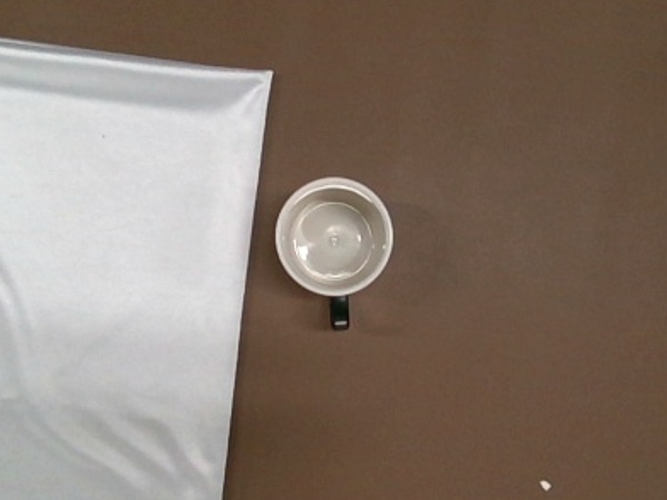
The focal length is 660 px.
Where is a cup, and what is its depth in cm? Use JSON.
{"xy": [334, 227], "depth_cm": 61.3}
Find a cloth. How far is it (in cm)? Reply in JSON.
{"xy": [28, 213], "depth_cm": 60.7}
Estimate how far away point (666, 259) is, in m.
0.622
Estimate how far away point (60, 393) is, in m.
0.610
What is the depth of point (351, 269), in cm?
61.1
